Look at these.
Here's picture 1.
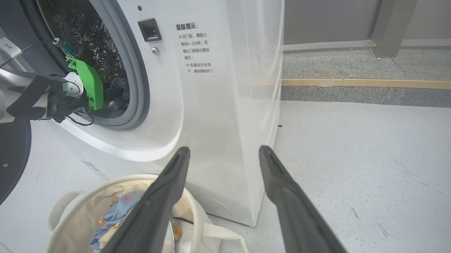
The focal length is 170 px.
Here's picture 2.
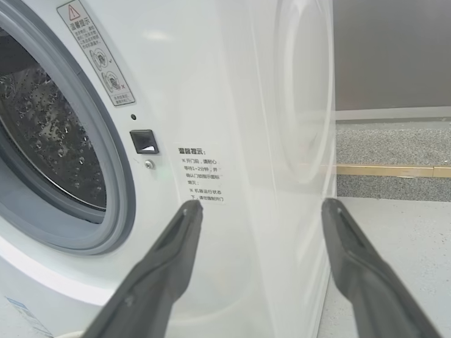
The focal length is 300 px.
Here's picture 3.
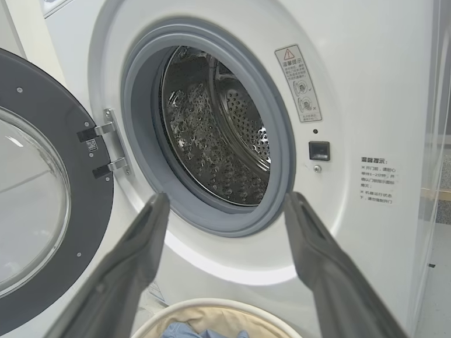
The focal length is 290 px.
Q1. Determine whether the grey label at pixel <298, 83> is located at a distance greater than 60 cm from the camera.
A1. no

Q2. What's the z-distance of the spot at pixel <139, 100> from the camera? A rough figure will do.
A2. 49 cm

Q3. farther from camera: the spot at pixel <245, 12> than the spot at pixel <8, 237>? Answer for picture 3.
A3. no

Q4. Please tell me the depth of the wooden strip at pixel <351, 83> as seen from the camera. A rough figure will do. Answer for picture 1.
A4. 72 cm

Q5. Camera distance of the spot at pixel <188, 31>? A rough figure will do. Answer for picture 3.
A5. 35 cm

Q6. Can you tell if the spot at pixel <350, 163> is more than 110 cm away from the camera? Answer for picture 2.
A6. no

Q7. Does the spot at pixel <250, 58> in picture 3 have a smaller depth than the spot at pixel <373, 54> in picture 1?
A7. yes

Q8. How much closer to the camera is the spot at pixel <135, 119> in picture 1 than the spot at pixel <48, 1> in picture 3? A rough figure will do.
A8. 19 cm

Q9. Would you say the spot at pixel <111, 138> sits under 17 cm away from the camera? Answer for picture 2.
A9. no

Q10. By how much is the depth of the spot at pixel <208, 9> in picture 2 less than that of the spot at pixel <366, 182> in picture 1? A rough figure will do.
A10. 31 cm

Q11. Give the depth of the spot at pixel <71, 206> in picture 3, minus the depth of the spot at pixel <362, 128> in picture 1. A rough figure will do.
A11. -15 cm

